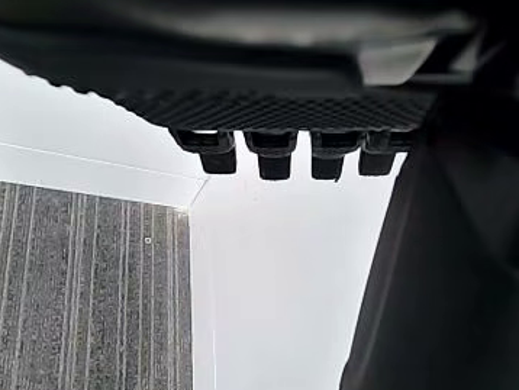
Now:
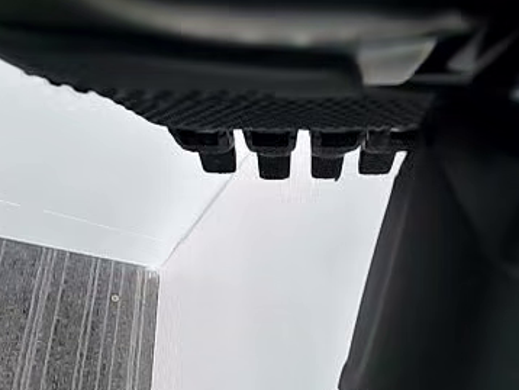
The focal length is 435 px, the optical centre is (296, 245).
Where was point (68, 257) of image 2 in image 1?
[98, 202]
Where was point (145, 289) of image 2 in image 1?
[176, 229]
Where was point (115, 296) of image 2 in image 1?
[148, 238]
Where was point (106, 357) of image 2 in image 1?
[146, 297]
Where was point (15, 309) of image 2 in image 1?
[55, 255]
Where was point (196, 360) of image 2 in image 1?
[233, 298]
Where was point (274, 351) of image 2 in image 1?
[311, 289]
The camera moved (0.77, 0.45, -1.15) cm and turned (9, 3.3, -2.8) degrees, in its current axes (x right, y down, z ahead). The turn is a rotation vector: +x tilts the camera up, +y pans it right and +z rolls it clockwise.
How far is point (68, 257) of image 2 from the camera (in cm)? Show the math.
Same point in image 1: (98, 202)
Lens distortion: small
Corrected for the turn = (98, 202) rotated by (-9, -3.3, 2.8) degrees = (69, 260)
Parallax in y = 260 - 257 = 3 px, too small to triangulate
Estimated depth ≈ 66.3 cm
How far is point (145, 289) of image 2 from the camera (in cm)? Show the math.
Same point in image 1: (176, 229)
Lens distortion: small
Corrected for the turn = (176, 229) rotated by (-9, -3.3, 2.8) degrees = (147, 291)
Parallax in x = 147 - 145 = 2 px, too small to triangulate
Estimated depth ≈ 70.6 cm
